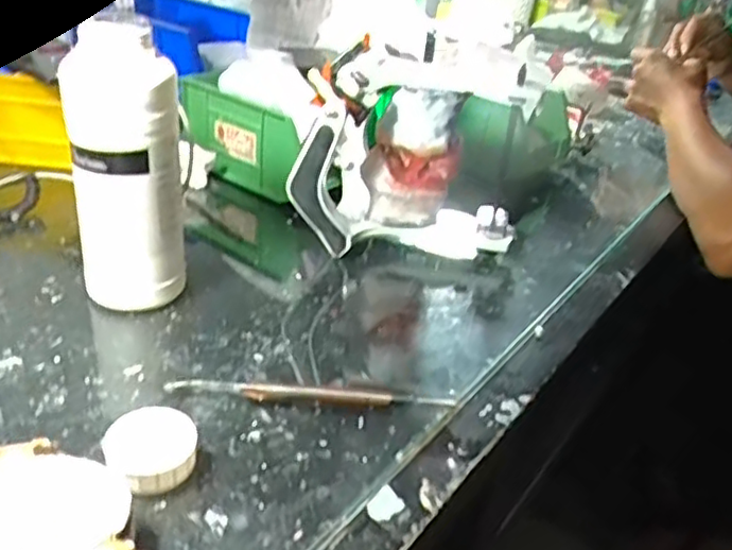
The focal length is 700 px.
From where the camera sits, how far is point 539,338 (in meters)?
0.519

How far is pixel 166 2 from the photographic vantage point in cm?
89.8

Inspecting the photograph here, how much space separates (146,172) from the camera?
443mm

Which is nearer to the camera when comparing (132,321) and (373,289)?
(132,321)

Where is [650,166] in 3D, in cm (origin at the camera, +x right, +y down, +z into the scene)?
(36.3, -13.8, 89.4)

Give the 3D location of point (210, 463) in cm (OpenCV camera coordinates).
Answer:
(-8.3, 10.1, 37.6)

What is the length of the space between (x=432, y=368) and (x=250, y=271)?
0.336 m

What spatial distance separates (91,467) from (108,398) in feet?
0.295

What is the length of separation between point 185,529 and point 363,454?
0.103 metres

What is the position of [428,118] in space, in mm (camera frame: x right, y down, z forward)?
(48, -121, 543)

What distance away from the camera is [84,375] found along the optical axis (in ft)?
1.407

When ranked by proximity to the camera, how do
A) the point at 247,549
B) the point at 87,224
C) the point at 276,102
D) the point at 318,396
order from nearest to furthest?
the point at 247,549 → the point at 318,396 → the point at 87,224 → the point at 276,102

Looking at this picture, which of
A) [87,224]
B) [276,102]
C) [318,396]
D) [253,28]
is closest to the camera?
[318,396]

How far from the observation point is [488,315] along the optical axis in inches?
20.99

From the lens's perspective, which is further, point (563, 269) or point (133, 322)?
point (563, 269)

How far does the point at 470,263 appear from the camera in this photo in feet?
2.048

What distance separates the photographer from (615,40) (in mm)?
1624

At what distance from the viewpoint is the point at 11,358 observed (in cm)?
43.6

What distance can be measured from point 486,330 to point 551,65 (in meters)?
0.957

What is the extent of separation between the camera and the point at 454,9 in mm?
1523

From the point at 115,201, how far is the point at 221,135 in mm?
253

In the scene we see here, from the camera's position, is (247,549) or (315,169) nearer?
(247,549)

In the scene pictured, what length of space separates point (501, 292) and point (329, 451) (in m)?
0.232
